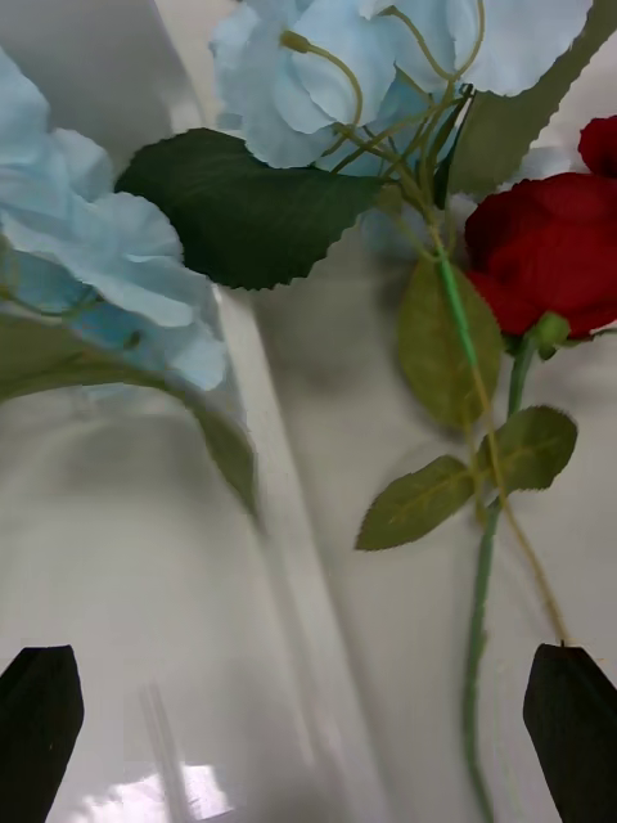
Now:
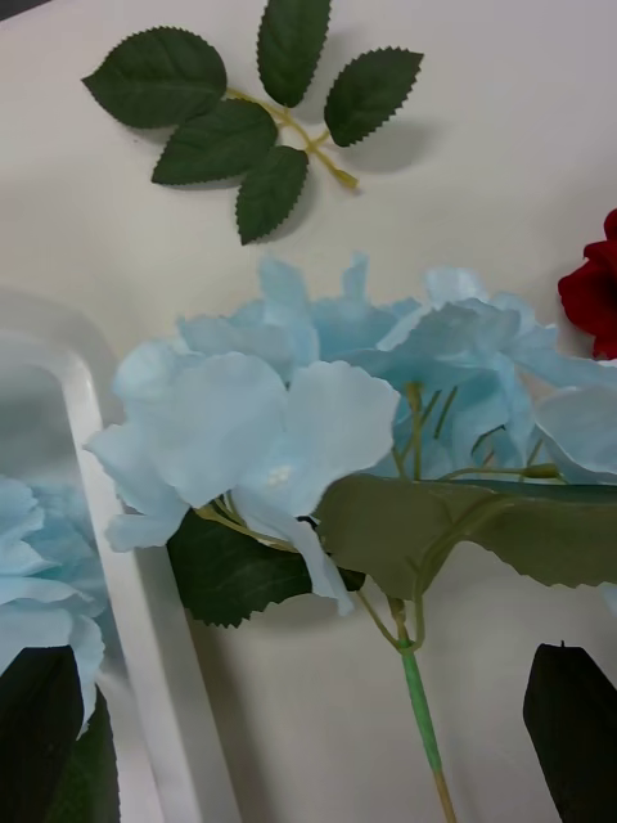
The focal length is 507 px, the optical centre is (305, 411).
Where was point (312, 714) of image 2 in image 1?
[355, 463]
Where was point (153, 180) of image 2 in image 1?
out of view
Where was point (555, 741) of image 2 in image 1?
on the gripper
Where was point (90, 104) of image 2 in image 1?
out of view
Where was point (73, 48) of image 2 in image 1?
out of view
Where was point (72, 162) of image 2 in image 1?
out of view
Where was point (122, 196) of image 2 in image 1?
out of view
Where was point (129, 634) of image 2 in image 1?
[235, 338]
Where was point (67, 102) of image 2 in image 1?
out of view
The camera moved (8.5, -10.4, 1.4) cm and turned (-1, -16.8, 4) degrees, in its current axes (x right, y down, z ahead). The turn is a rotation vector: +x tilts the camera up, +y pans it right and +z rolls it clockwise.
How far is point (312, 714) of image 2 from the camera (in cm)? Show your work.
In image 1: (355, 463)
Lens distortion: small
Corrected for the turn = (355, 463) rotated by (1, 16.8, -4) degrees = (518, 448)
Disparity in y = 448 - 714 = -266 px
Pixels from centre = 448 - 411 = 37 px
Depth = (focal length × move down - pixels from centre × move ahead) / disparity = (507 × (-10.4) - 37 × 1.4) / (-266) = (-5272.8 - 51.8) / (-266) = -5324.6 / (-266) = 20.0 cm
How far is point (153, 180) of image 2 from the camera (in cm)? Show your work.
In image 1: out of view, so can't triangulate
Depth ≈ 22.8 cm
